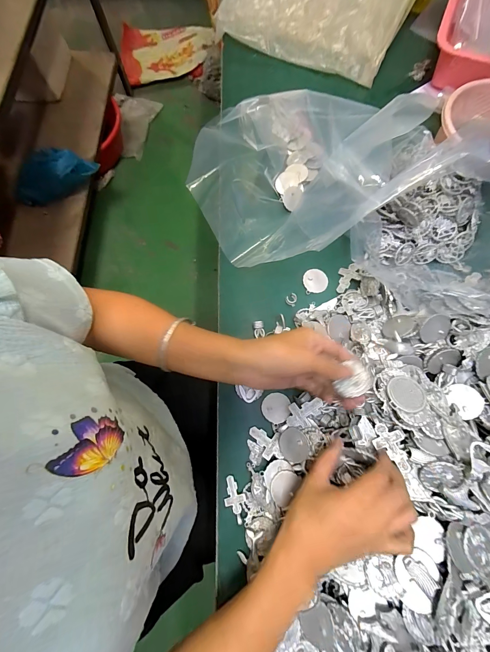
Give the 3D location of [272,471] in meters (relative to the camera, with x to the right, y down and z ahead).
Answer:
(0.032, 0.170, 0.345)

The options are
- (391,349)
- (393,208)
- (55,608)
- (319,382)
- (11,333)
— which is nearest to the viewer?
(55,608)

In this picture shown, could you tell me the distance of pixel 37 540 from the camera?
0.551 feet

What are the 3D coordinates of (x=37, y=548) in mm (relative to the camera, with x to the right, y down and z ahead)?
(-118, 125, 167)

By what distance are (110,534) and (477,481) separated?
0.324 metres

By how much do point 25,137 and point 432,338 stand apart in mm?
1567

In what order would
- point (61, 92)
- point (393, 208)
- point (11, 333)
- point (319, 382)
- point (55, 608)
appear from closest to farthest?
point (55, 608), point (11, 333), point (319, 382), point (393, 208), point (61, 92)

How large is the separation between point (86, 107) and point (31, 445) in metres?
1.443

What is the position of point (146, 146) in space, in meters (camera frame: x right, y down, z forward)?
(-0.459, -0.841, 1.287)

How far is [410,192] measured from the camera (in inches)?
15.63

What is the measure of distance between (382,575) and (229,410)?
8.63 inches

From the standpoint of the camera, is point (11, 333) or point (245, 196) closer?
point (11, 333)

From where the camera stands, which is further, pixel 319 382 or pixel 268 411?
pixel 268 411

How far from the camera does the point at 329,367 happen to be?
0.287 meters

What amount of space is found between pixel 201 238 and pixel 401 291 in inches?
37.25

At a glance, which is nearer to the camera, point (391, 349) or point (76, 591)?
point (76, 591)

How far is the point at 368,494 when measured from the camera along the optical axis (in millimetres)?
258

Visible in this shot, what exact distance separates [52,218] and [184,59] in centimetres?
104.4

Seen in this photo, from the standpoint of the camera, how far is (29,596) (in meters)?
0.159

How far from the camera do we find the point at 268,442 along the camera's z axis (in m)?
0.357

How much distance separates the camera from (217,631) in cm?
25.9

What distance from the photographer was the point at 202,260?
3.877 feet

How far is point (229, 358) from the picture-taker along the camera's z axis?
0.280 meters
